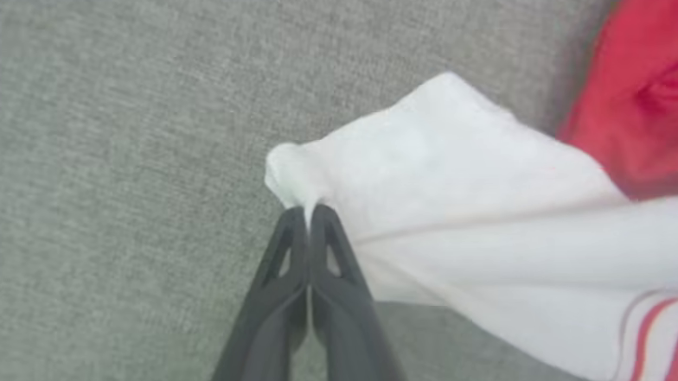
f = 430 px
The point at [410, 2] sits 12.5cm from the camera.
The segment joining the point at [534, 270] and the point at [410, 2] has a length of 8.4cm.
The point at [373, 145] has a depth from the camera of 11.6cm.
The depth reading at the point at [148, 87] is 11.4cm.
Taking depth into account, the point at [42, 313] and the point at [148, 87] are 6.8cm apart.
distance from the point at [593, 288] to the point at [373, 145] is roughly 7.0cm
